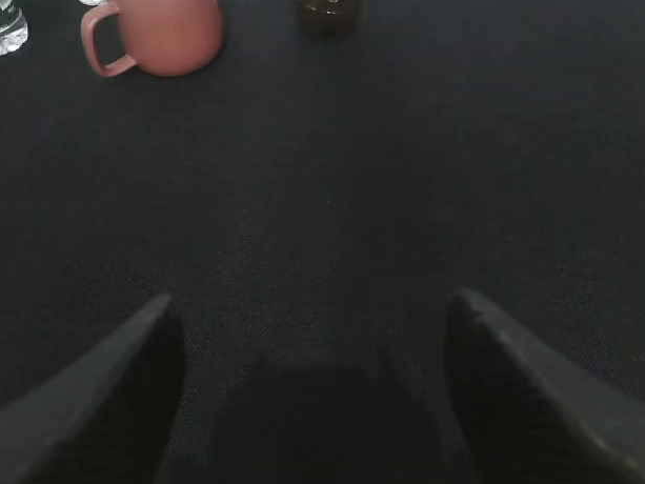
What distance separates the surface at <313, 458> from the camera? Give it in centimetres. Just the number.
23.8
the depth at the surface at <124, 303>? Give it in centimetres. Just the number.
29.1
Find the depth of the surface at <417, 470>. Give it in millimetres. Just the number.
232
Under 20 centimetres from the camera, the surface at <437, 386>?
No
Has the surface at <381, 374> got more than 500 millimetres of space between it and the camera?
No
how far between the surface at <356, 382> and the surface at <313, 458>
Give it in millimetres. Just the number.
40
